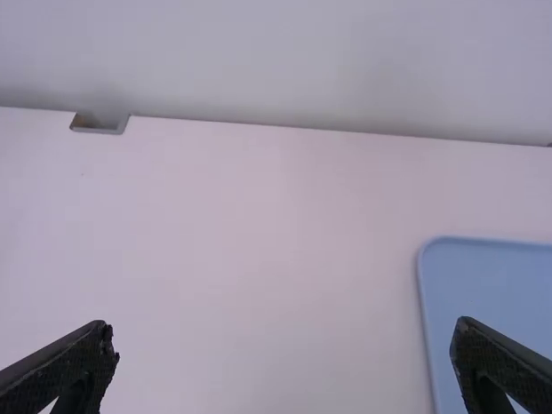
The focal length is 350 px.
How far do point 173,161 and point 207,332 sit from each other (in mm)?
194

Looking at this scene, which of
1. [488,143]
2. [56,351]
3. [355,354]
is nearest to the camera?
[56,351]

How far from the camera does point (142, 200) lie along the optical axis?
36.5 cm

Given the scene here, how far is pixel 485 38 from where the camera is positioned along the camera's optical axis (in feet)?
1.104

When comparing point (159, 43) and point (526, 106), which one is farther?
point (526, 106)

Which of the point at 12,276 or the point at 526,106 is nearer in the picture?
the point at 12,276

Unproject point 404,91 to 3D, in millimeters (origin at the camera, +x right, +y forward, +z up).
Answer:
(147, 397, 132)

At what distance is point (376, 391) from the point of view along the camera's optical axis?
0.278m

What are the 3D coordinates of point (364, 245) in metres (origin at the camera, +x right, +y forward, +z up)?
(0.088, 0.346, -0.038)

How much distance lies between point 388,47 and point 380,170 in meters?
0.128

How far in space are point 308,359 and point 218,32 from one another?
32.2 cm

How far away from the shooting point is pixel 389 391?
27.8 centimetres

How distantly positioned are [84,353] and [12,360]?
0.906 feet

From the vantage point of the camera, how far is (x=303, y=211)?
36.4 cm

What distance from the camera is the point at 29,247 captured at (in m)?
0.333

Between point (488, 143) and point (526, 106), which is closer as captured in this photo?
point (526, 106)

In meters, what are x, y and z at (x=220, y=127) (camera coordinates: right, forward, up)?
(-0.067, 0.424, 0.096)

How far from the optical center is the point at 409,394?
0.277m

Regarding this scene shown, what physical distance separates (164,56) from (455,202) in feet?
1.163

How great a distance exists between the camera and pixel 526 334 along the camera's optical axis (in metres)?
0.302

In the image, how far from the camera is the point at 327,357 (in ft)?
0.952

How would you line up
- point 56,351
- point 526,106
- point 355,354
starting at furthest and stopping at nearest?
point 526,106 > point 355,354 > point 56,351

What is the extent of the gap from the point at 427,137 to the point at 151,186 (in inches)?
13.62
